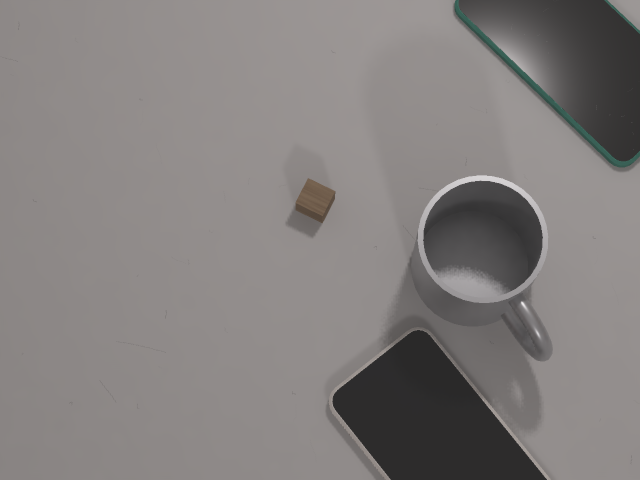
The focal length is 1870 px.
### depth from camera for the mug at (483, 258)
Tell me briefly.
I'd estimate 1.094 meters.

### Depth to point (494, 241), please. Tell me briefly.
It's about 1.096 meters away.

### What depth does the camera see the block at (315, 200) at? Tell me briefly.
Estimated at 1.085 meters.

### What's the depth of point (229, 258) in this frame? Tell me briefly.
Looks like 1.099 meters.

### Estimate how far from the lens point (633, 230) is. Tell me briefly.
Its depth is about 1.102 meters.

